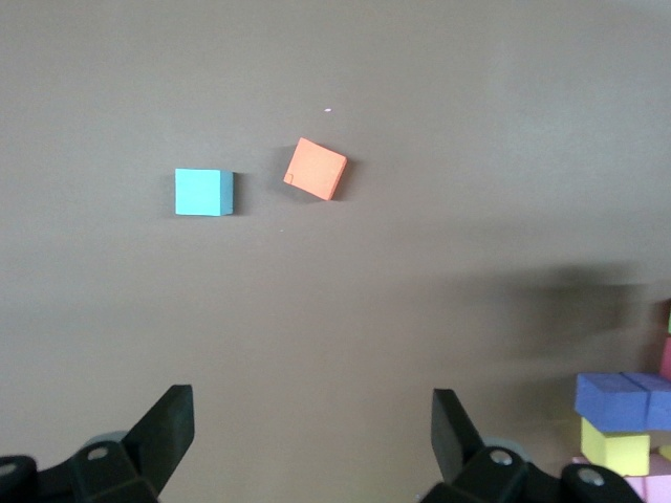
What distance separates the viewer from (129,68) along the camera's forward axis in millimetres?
562

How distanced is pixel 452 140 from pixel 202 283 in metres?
0.42

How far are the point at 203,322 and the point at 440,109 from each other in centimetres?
46.3

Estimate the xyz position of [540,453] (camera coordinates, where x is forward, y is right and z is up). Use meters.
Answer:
(0.632, 0.316, -0.310)

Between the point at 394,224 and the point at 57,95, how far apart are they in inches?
20.19

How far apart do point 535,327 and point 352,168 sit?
1.175ft

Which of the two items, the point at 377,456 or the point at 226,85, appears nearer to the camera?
the point at 226,85

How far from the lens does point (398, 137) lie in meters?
0.57

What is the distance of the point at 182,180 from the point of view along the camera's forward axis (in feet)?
1.71

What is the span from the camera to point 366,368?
0.62 metres

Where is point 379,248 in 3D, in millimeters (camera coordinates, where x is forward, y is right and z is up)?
(590, 58, 10)

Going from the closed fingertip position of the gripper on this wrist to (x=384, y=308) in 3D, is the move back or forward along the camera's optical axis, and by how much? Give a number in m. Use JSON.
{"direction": "forward", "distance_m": 0.440}

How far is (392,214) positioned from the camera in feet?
1.91

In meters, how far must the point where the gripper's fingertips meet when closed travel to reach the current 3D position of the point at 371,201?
0.44

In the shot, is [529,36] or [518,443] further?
[518,443]

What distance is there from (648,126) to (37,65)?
853 mm

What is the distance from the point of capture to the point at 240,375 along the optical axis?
0.63 m

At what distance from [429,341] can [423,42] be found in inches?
16.61

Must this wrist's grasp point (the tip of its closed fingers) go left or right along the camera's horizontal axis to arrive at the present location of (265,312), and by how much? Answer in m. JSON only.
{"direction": "left", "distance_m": 0.099}

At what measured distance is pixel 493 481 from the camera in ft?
0.31

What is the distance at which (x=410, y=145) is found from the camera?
1.859 feet

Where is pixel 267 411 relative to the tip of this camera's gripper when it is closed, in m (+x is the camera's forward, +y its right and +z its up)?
(0.471, -0.101, -0.181)

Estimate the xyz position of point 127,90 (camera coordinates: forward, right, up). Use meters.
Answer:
(0.567, -0.297, 0.233)

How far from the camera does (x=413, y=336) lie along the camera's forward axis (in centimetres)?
60.9

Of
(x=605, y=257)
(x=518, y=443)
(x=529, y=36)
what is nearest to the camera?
(x=529, y=36)

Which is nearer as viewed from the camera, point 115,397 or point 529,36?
point 529,36

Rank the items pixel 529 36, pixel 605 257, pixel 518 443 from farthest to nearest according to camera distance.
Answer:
pixel 518 443 > pixel 605 257 > pixel 529 36
